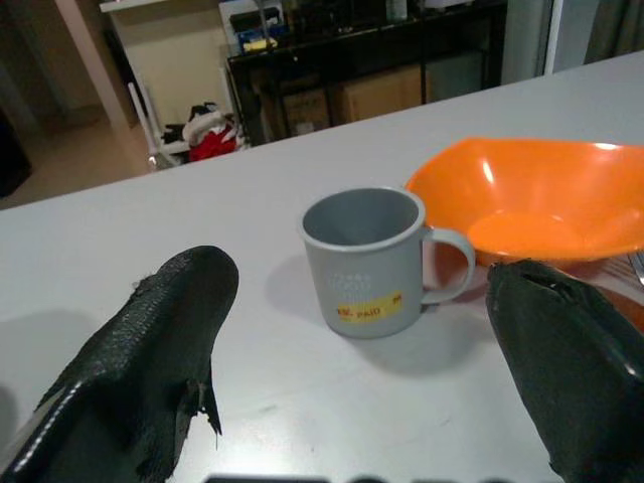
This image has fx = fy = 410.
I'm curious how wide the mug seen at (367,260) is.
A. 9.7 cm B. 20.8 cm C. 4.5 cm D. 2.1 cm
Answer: A
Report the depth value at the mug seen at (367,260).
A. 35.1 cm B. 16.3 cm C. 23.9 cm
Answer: C
